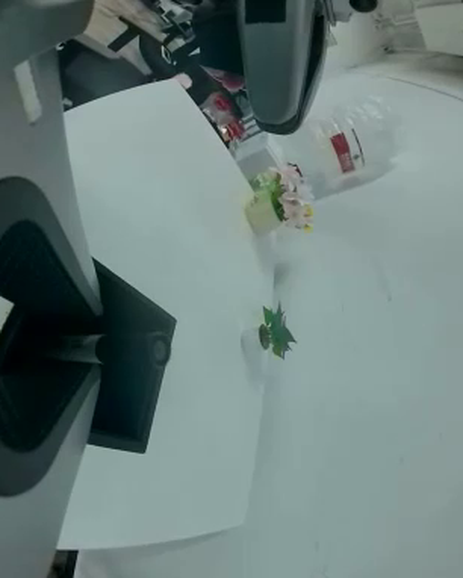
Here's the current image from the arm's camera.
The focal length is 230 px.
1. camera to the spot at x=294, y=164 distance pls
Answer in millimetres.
920
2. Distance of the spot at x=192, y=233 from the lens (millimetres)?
428
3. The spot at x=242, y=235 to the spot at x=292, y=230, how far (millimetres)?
365
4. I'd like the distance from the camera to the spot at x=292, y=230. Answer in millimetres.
897
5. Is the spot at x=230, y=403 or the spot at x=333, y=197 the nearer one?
spot at x=230, y=403
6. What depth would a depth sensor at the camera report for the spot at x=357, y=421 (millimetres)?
381
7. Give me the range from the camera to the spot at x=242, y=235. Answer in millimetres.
608
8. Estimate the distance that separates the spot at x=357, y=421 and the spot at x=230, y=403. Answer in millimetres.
266
